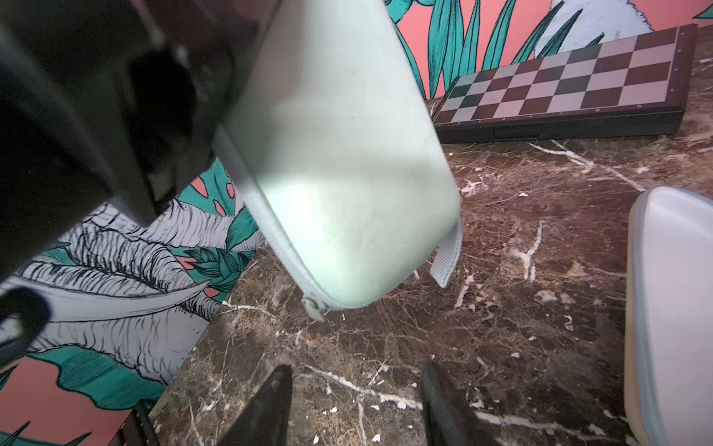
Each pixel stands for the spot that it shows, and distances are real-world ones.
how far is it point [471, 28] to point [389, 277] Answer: 53.9 cm
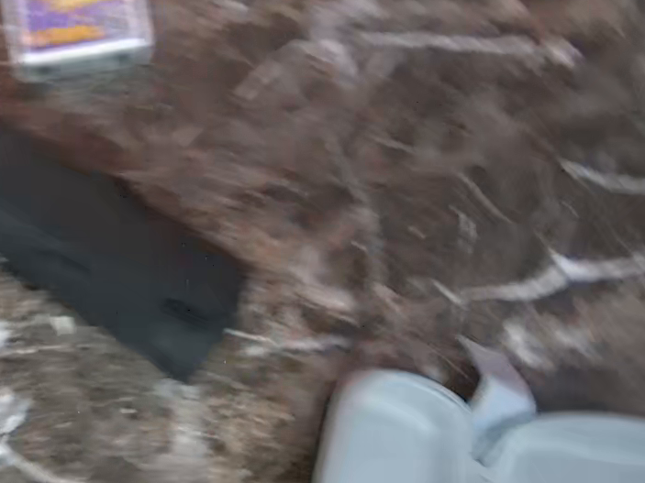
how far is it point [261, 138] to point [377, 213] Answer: 6.5 cm
